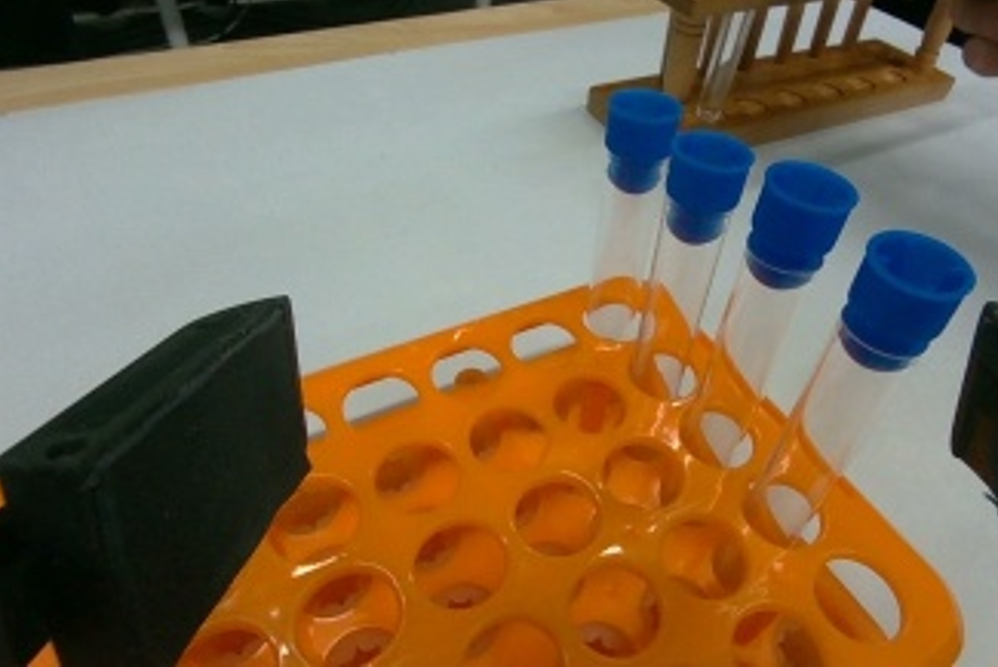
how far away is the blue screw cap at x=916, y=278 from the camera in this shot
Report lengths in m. The blue screw cap at x=916, y=278 sits about 0.105 m away.
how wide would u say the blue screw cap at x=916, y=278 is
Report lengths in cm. I'd say 1.5 cm.
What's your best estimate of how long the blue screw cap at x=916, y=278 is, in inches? My estimate is 0.9 in.
